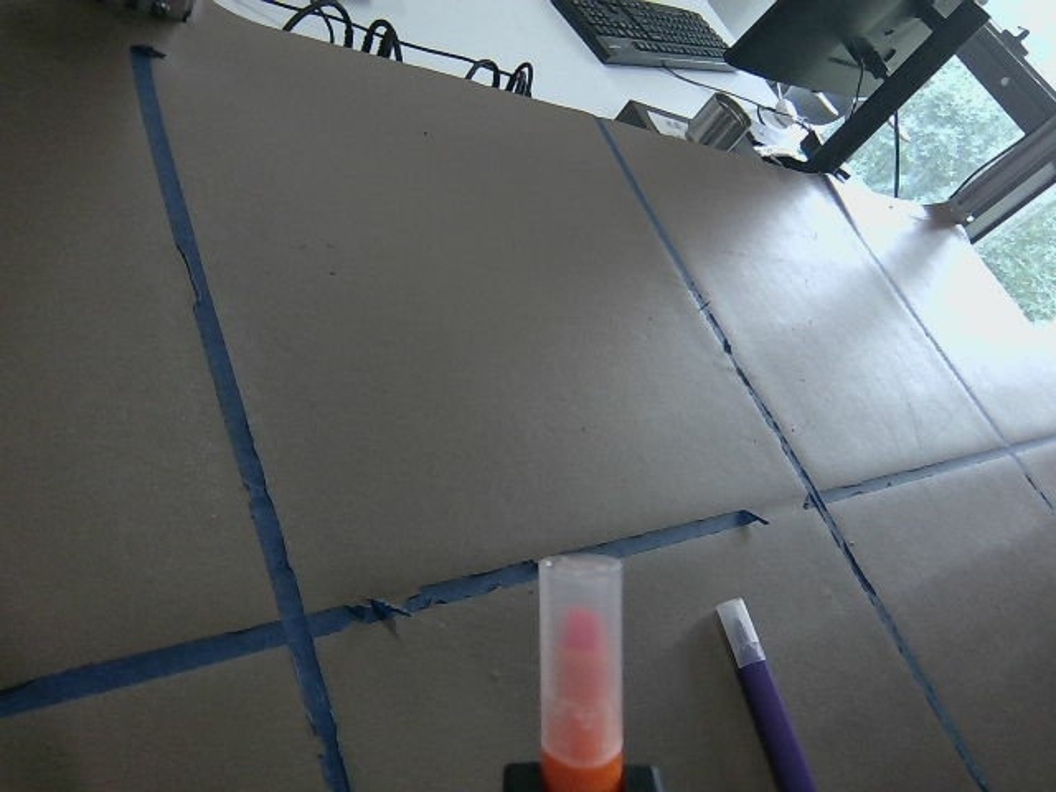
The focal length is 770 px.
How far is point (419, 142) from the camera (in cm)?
53.3
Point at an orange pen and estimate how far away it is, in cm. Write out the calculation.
Position in the image: (581, 659)
Edge pixels: (542, 673), (621, 672)
Span in pixels = sqrt((621 - 542)^2 + (673 - 672)^2) = 79 px
Real span ≈ 1.7 cm
Depth = focal length * real span / span in pixels = 770 * 1.7 / 79 = 16.6 cm
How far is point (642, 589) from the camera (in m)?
0.413
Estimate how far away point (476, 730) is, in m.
0.318
